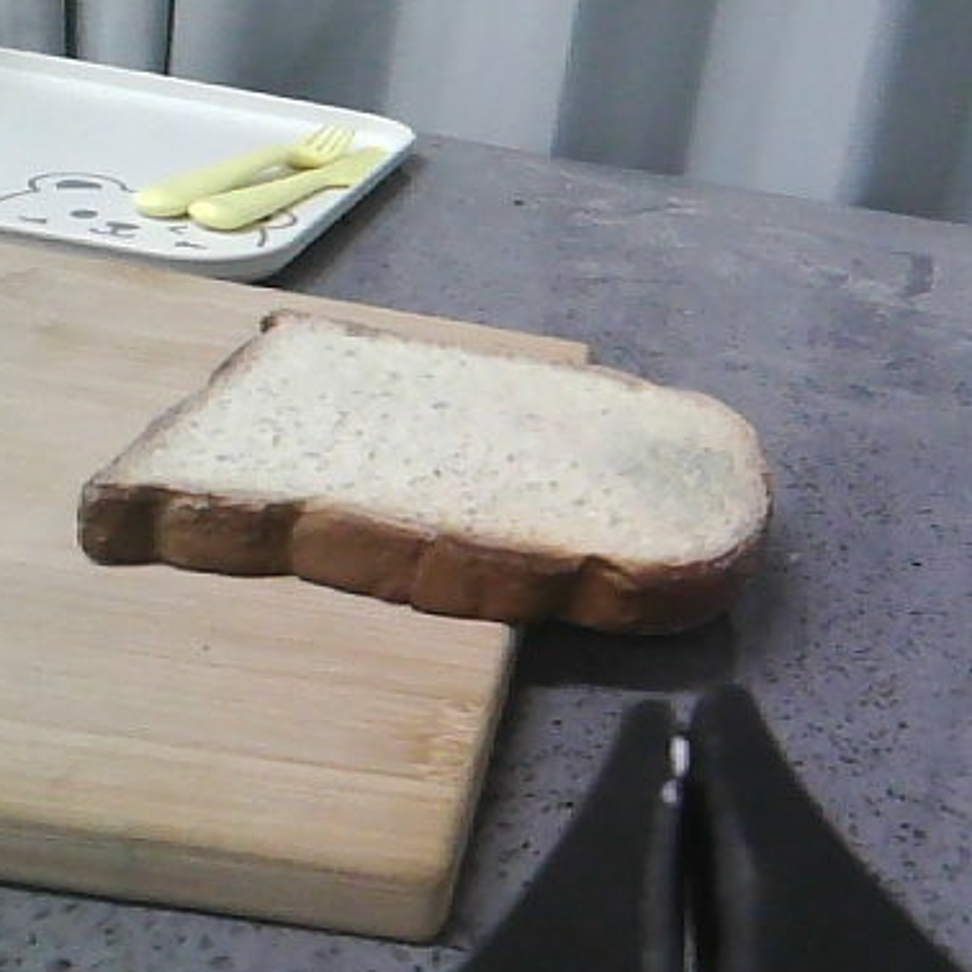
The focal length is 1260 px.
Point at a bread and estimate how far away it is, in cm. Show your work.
Location: (446, 479)
Edge pixels: (148, 430), (764, 523)
Span in the image = sqrt((764 - 148)**2 + (523 - 430)**2) = 623 px
Real span ~ 13.5 cm
Depth = focal length * real span / span in the image = 1260 * 13.5 / 623 = 27.3 cm
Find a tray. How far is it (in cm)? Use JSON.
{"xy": [34, 145], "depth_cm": 55.1}
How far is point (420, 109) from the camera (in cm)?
75.5
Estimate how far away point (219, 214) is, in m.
0.49
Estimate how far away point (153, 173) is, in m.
0.55
